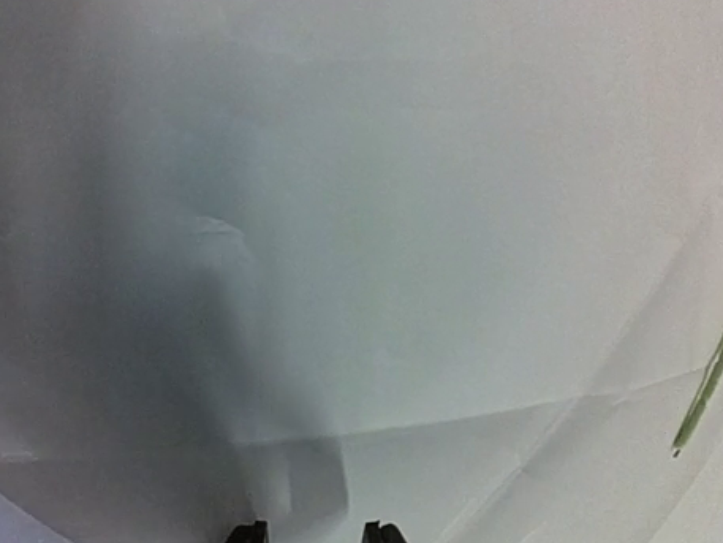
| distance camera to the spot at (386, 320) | 10.2 cm |
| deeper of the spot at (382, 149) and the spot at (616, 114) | the spot at (616, 114) |
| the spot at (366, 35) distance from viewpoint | 8.7 cm |
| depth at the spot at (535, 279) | 12.1 cm |
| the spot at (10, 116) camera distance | 6.3 cm |
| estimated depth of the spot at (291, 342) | 9.3 cm |
